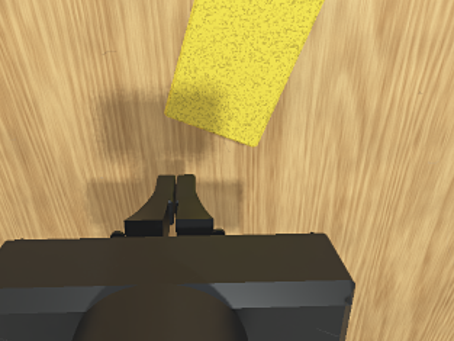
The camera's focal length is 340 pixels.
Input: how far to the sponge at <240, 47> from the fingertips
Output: Roughly 81 millimeters
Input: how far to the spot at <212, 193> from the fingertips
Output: Roughly 110 millimeters
